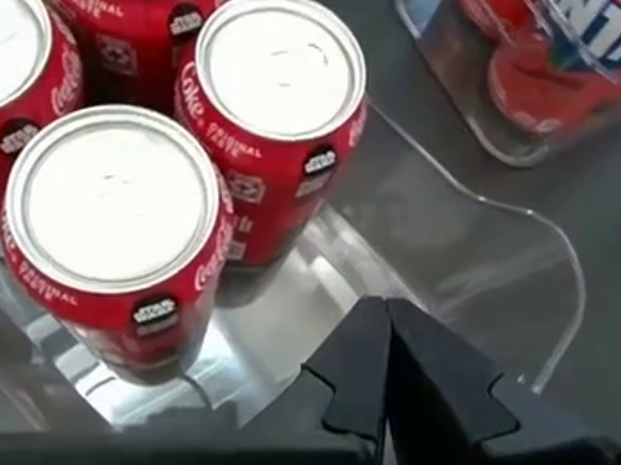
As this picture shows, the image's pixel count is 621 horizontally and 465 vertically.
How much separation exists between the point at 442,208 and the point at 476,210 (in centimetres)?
2.1

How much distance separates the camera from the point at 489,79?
13.45 inches

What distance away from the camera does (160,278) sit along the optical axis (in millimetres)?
150

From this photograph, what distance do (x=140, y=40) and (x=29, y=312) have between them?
153 mm

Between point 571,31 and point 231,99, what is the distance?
0.195m

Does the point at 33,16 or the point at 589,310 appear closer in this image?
the point at 33,16

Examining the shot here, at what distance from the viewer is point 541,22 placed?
0.922ft

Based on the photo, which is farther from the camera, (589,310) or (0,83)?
(589,310)

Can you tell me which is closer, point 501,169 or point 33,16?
point 33,16

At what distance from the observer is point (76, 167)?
0.155m

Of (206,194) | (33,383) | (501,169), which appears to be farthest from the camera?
(501,169)

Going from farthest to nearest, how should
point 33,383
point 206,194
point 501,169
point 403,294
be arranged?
point 501,169, point 403,294, point 33,383, point 206,194

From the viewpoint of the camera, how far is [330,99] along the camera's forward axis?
166 mm

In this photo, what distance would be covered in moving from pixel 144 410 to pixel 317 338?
88 mm

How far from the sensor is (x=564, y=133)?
351 millimetres

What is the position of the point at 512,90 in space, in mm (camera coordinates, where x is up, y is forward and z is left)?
(83, 331, -118)

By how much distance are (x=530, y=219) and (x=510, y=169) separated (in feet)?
0.109

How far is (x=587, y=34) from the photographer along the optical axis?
0.276m

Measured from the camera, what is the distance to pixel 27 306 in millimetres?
272

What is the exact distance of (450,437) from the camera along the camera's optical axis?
0.064 meters

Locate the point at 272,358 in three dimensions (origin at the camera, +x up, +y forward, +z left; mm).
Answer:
(-62, 285, 18)

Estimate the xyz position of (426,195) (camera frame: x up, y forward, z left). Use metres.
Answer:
(0.021, 0.331, -0.067)

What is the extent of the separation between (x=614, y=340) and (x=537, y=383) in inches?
2.32
